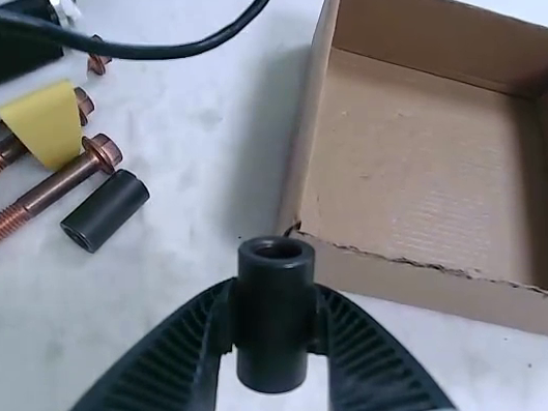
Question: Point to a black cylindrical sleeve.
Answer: [276, 275]

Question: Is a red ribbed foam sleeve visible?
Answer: no

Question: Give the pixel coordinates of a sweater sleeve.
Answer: no sweater sleeve in this image

